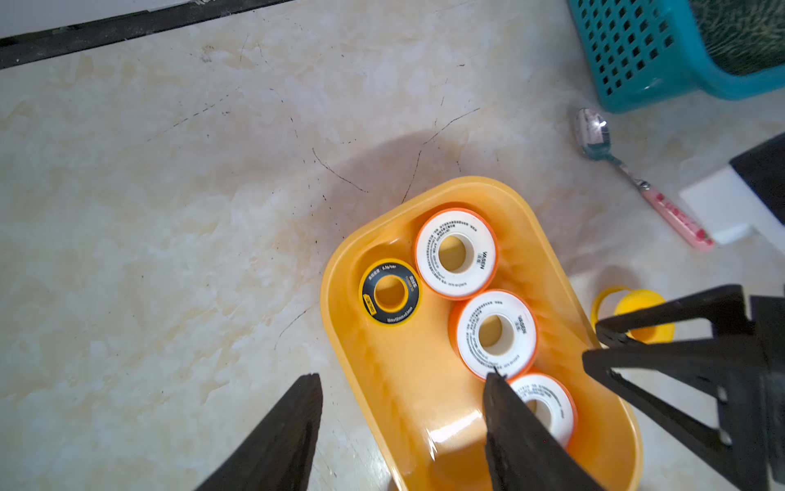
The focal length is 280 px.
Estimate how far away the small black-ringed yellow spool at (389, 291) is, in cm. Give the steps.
True size ≈ 5.0 cm
Edges: (359, 291), (420, 291)
Apparent size = 420 − 359 = 61 px
Distance = focal length × true size / apparent size = 280 × 5.0 / 61 = 23.0 cm
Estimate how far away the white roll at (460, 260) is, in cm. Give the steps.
True size ≈ 6.9 cm
Edges: (434, 215), (478, 291)
Apparent size = √((478 − 434)² + (291 − 215)²) = 88 px
Distance = focal length × true size / apparent size = 280 × 6.9 / 88 = 22.0 cm
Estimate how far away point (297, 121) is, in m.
0.248
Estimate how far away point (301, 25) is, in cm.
25.3
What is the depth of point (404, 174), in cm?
25.0
